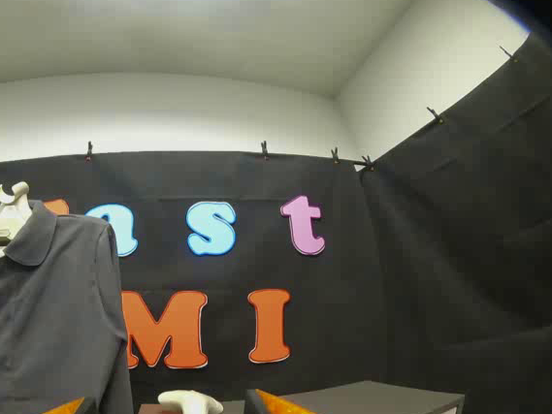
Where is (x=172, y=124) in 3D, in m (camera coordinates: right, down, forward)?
(-0.720, -0.733, 2.235)

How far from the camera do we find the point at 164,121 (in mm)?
2229

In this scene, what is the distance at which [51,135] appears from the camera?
1.871 m

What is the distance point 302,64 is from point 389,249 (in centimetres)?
203.4

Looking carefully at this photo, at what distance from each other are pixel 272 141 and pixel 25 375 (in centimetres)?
233.5

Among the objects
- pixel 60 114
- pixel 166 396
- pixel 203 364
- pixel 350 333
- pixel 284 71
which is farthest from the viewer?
pixel 284 71

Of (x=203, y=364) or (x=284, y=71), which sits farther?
(x=284, y=71)

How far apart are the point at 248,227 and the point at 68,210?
76.0 centimetres

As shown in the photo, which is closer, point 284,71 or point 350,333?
point 350,333

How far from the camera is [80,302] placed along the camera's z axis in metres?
0.406

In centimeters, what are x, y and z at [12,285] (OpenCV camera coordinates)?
(-42.8, 13.4, 37.4)

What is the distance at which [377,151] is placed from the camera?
2376 millimetres

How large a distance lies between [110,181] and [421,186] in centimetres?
141.5

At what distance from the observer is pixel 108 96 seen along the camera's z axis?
222.1cm

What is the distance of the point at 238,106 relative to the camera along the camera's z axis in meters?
2.552

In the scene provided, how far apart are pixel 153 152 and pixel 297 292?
956 mm

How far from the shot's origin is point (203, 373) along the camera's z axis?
976mm

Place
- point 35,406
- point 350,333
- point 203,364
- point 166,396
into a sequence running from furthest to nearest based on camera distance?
point 350,333 > point 203,364 > point 166,396 > point 35,406

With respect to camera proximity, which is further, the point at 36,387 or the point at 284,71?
the point at 284,71

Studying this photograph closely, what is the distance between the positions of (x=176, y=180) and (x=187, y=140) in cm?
98.1

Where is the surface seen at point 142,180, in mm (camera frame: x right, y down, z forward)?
(-562, -144, 1281)

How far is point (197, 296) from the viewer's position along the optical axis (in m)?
1.100

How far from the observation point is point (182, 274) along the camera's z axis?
44.12 inches
